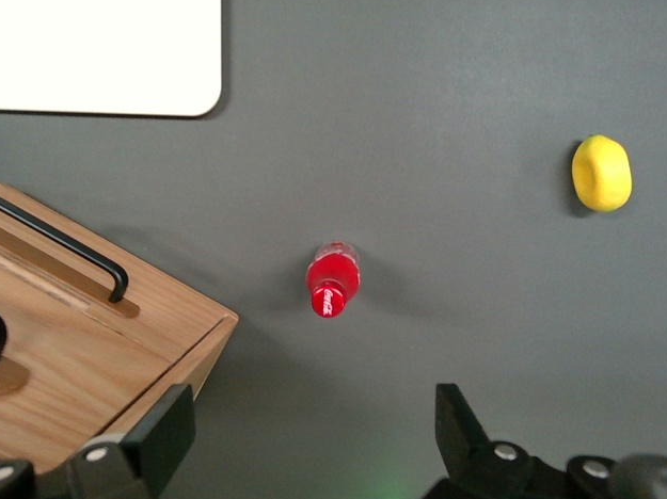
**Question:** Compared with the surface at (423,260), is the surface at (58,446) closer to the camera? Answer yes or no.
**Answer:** yes

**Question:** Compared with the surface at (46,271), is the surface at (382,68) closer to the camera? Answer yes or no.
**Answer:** no

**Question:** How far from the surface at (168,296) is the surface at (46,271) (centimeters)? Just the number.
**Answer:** 12

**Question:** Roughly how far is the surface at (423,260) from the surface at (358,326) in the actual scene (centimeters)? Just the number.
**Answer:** 12

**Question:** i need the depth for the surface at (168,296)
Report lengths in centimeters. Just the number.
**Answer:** 45

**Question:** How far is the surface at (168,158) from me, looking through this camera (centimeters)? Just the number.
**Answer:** 49

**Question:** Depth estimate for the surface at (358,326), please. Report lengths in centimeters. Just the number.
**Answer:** 52

